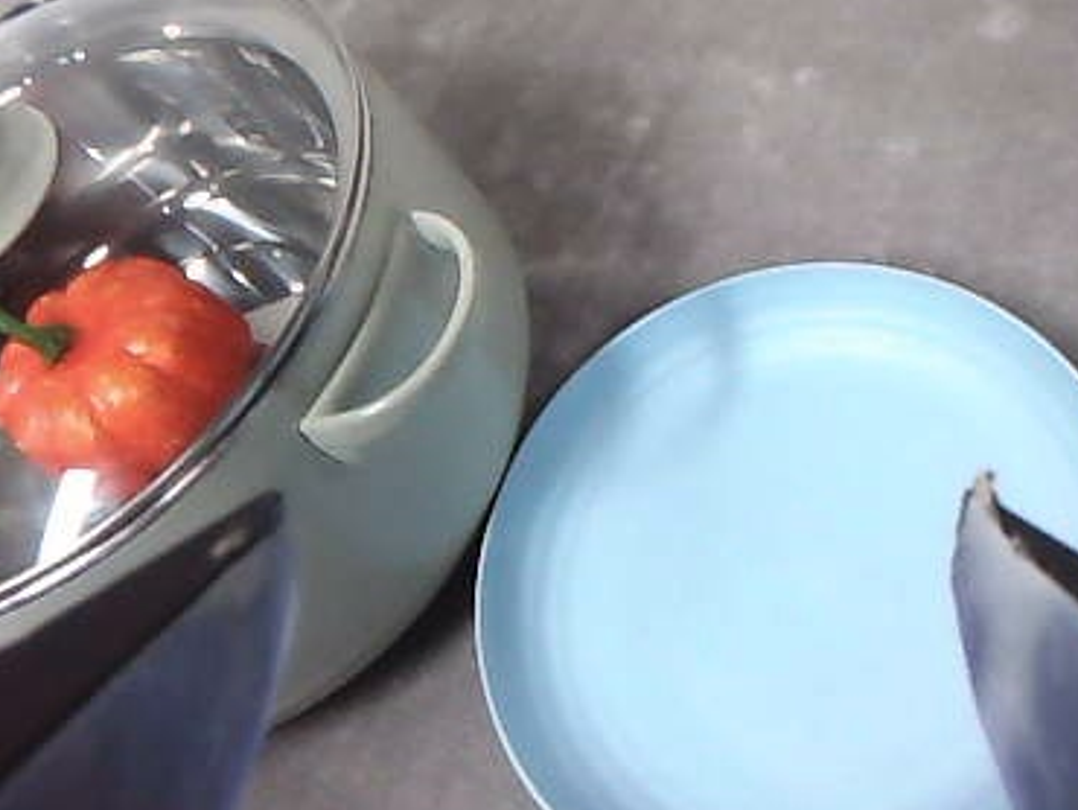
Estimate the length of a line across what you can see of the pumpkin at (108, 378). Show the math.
True span ≈ 7.3 cm
Edge pixels: (31, 462), (195, 284)
Span in pixels = √((195 − 31)² + (462 − 284)²) = 242 px
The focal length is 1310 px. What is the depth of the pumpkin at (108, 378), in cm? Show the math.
Depth = focal length × true span ÷ span in pixels = 1310 × 7.3 ÷ 242 = 39.5 cm
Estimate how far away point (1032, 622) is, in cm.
11.0
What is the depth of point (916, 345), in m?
0.421
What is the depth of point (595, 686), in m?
0.404
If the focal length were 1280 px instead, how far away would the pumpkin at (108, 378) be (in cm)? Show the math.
Depth = focal length × true span ÷ span in pixels = 1280 × 7.3 ÷ 242 = 38.6 cm
